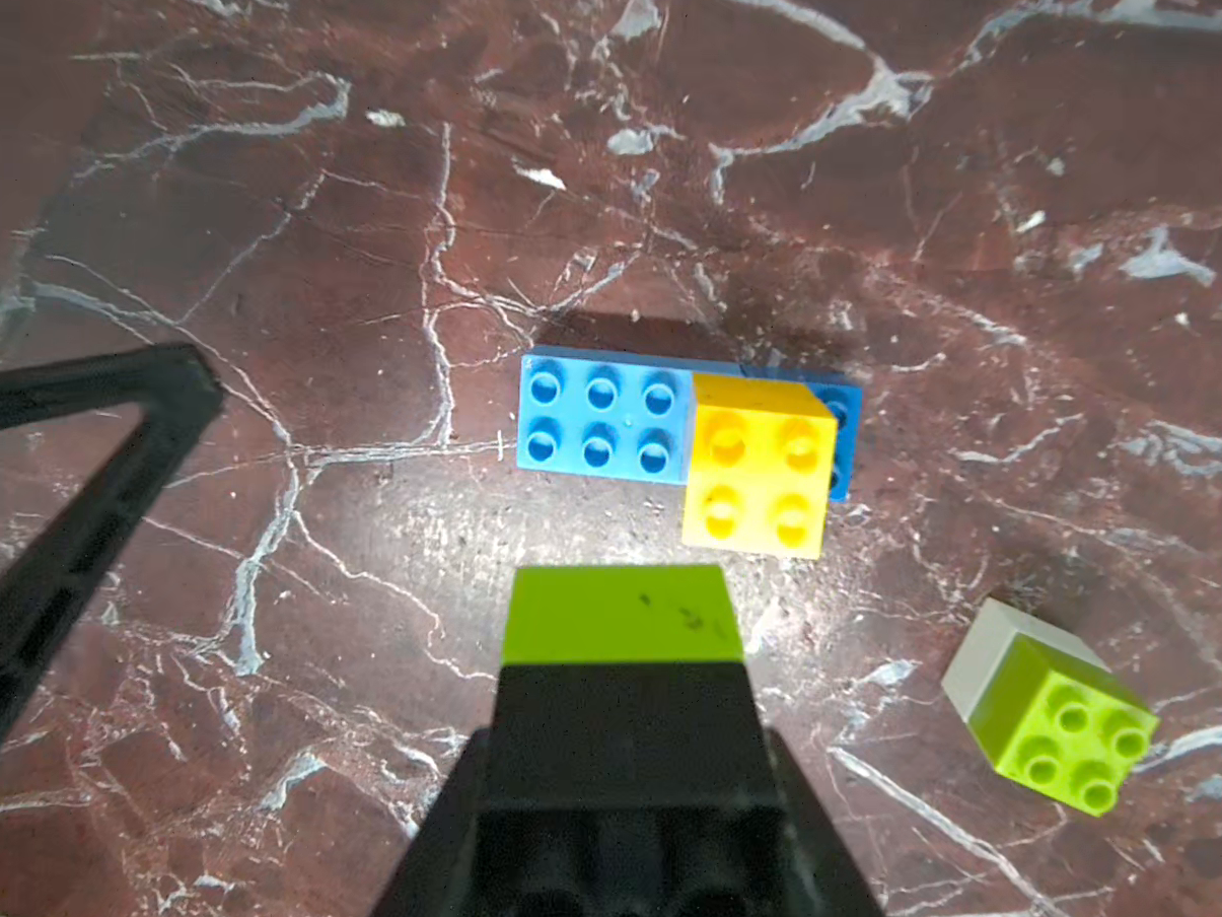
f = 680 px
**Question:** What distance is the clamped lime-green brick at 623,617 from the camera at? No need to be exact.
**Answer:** Depth: 9 centimeters.

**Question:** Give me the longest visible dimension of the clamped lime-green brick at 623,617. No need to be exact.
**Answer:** Around 3 centimeters long.

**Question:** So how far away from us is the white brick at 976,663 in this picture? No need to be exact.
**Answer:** 21 centimeters or so.

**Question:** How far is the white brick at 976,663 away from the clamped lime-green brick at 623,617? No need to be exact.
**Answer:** My estimate is 17 centimeters.

